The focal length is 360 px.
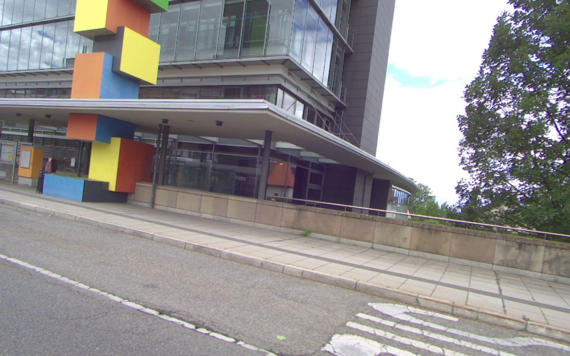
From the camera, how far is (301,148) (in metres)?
16.5

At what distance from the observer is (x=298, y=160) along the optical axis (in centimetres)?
2268

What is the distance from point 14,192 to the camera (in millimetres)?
13773

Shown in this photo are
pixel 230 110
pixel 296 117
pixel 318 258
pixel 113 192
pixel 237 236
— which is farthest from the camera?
pixel 113 192

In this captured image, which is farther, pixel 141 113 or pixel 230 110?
pixel 141 113

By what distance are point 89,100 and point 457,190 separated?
48.0ft

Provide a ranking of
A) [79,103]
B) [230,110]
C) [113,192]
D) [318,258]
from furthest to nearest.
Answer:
[113,192] > [79,103] > [230,110] > [318,258]

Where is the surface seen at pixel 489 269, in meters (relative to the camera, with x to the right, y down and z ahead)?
(5.08, 2.17, 8.84)

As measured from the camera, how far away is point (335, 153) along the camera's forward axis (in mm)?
16441

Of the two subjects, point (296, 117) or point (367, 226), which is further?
point (296, 117)

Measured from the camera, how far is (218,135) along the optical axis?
51.0ft

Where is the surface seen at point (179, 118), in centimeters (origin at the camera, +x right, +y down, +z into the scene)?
(-354, -189, 1233)

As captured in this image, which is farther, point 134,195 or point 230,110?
point 134,195

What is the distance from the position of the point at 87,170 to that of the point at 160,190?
15.9 ft

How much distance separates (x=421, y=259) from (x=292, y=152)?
415 inches

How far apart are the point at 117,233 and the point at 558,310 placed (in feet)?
29.4

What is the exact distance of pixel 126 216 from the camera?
10731 millimetres

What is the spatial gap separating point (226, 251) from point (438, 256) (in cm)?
562

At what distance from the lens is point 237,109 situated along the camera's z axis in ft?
32.6

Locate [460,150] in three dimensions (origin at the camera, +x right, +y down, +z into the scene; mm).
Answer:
(7825, -1169, 16230)

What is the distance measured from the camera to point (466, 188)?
1446cm

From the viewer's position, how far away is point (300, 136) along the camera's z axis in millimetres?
12469

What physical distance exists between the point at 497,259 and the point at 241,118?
7.67 meters
